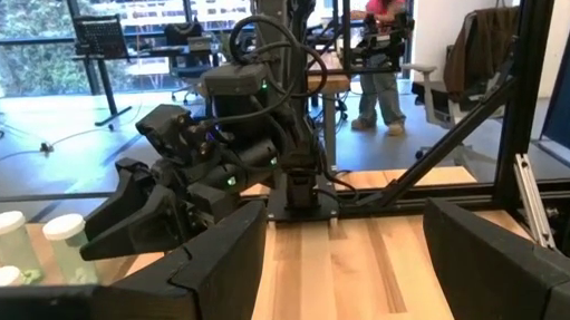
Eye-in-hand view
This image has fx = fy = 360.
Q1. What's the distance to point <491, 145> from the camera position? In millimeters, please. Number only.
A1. 2721

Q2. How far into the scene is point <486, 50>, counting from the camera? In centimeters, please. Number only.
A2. 202.3

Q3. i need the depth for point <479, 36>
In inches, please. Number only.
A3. 77.9

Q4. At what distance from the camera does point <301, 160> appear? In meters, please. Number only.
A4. 0.595

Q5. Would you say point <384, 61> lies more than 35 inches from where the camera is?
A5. Yes

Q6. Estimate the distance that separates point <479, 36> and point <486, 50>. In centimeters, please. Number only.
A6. 10.8

